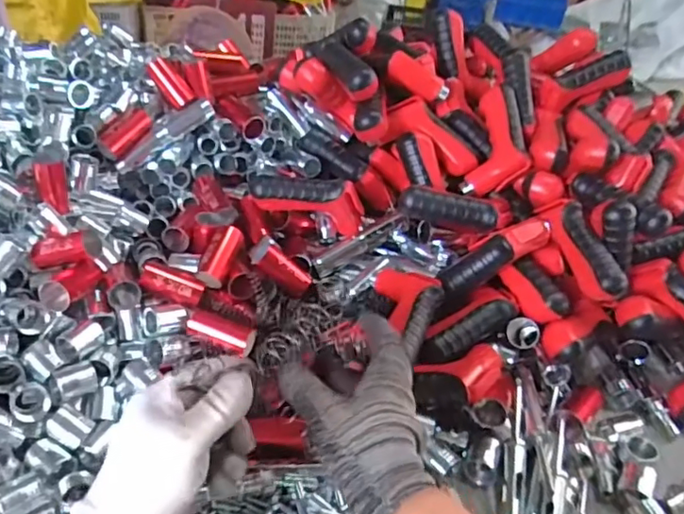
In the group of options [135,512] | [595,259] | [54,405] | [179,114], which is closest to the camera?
[135,512]

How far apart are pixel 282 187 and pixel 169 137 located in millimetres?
150

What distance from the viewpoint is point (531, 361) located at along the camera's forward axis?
0.631 metres

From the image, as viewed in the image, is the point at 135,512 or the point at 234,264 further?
the point at 234,264

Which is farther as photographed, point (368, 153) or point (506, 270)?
point (368, 153)

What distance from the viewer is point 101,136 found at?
2.123ft

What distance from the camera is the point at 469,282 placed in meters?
0.614

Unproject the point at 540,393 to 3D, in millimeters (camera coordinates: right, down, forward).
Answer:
(199, 138, 607)

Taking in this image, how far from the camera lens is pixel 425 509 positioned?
34.3 centimetres

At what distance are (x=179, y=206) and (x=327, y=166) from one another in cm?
18.7

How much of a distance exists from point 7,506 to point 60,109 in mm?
432

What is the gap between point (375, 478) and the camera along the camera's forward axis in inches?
13.86

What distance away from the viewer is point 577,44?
0.829m

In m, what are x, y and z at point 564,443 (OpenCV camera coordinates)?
(0.202, 0.170, 0.550)

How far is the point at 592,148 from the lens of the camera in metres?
0.676

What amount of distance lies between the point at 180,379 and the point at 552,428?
351 millimetres

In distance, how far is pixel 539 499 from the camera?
0.498 meters

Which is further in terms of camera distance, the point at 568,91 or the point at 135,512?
the point at 568,91

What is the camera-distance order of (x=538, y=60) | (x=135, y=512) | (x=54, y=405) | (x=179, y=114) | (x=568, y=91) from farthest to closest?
(x=538, y=60) > (x=568, y=91) > (x=179, y=114) > (x=54, y=405) > (x=135, y=512)

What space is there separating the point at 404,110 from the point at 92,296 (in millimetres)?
423

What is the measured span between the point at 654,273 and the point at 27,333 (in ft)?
2.039

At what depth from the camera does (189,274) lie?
0.583 meters

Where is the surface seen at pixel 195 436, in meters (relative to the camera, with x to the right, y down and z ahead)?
(-0.088, 0.109, 0.348)
